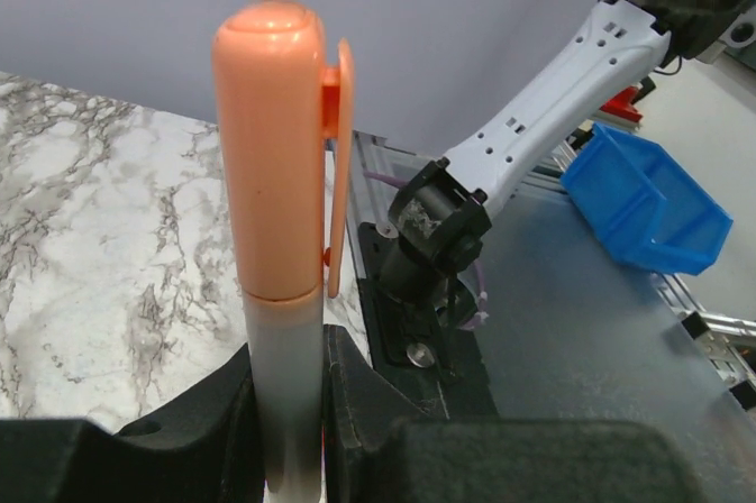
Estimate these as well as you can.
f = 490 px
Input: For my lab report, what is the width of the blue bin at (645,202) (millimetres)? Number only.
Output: 260
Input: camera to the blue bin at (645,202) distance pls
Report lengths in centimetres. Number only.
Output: 71
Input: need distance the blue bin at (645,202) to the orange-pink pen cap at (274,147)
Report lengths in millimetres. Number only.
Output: 807
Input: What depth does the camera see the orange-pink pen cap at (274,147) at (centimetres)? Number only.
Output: 6
